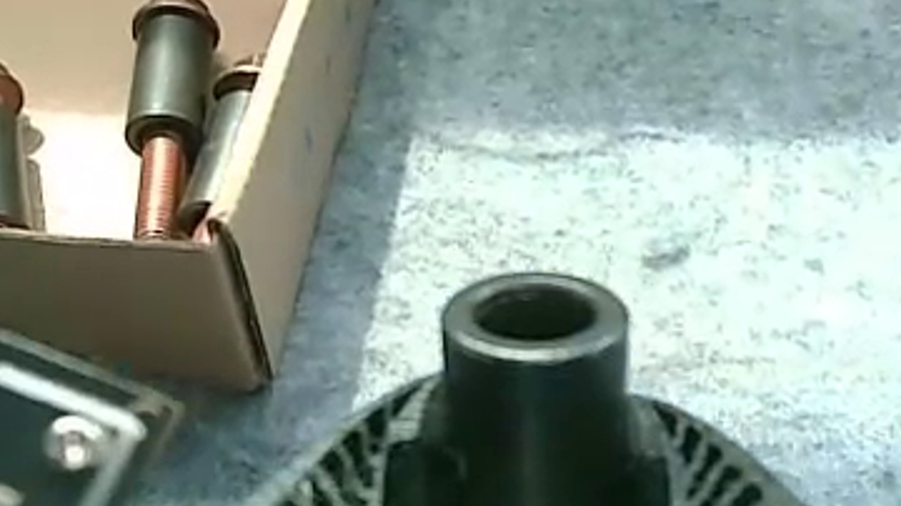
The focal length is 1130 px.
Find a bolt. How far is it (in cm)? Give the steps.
Position in the image: (176, 26)
Opposite edges: (129, 111), (204, 117)
Apparent size = √((204 − 129)² + (117 − 111)²) = 75 px
Physical size ≈ 1.7 cm
Distance = focal length × physical size ÷ apparent size = 1130 × 1.7 ÷ 75 = 25.6 cm
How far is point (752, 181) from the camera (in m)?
0.284
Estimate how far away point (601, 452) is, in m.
0.104
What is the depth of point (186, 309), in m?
0.213
